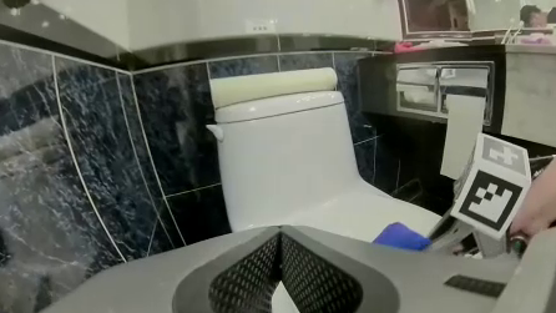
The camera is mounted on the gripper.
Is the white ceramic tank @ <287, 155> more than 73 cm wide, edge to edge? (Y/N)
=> N
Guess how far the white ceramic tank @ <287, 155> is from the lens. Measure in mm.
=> approximately 454 mm
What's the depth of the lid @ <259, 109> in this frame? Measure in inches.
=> approximately 16.9 in
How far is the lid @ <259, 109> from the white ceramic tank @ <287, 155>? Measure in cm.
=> approximately 12.9 cm
